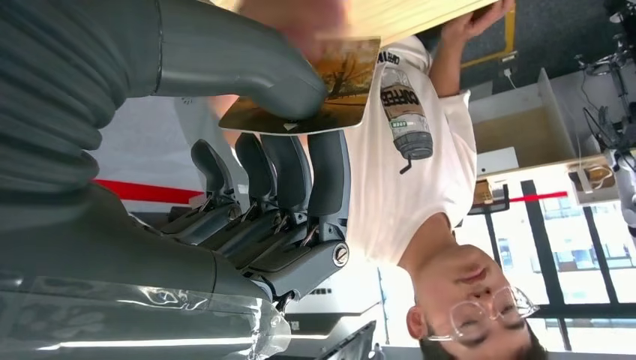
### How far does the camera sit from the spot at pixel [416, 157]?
24.2 inches

